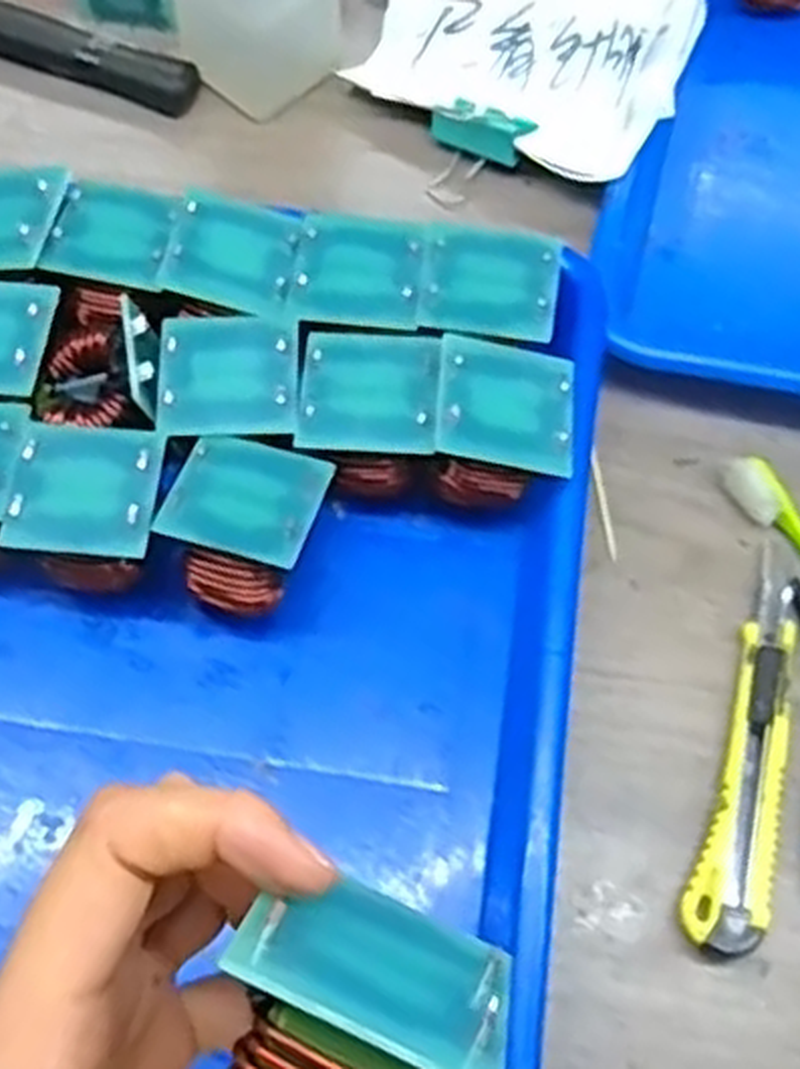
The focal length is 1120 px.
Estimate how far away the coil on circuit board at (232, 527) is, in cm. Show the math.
Opposite edges: (269, 445), (202, 603)
Physical size ~ 5.8 cm
Size in pixels = sqrt((269 - 202)**2 + (603 - 445)**2) = 172 px
Depth = focal length * physical size / size in pixels = 1120 * 5.8 / 172 = 37.8 cm
